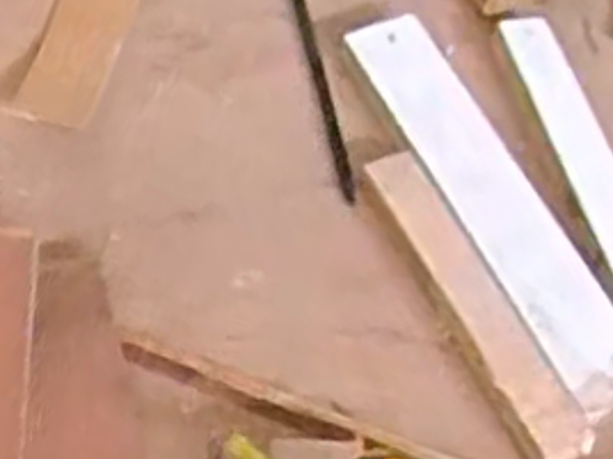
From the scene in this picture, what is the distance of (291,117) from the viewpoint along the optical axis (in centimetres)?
76.7

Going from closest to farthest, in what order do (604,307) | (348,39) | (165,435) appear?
1. (165,435)
2. (604,307)
3. (348,39)

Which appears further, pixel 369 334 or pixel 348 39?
pixel 348 39

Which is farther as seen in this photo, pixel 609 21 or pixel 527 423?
pixel 609 21

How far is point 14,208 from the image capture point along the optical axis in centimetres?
69.5

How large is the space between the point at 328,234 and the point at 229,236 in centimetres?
5.3

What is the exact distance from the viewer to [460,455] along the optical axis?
650mm

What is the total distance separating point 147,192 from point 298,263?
8.8 cm

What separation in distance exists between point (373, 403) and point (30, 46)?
0.281m

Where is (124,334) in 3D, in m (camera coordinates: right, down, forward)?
(-0.089, 0.052, 0.659)

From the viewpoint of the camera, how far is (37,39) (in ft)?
2.474

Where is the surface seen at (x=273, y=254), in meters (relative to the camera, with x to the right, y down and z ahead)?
(-0.017, 0.013, 0.706)

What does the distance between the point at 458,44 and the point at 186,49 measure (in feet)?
0.521

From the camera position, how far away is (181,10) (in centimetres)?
80.3

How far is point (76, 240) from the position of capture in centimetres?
67.7

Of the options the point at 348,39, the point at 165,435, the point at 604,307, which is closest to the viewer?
the point at 165,435

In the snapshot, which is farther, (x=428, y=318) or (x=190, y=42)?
(x=190, y=42)

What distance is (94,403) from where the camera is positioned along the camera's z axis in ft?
2.096

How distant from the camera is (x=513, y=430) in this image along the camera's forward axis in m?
0.657

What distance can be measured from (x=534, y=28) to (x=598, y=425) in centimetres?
26.3

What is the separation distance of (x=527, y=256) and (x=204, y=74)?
0.214 m

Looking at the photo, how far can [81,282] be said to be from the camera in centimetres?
66.4

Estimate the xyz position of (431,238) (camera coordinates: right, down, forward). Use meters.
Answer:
(0.066, 0.005, 0.722)
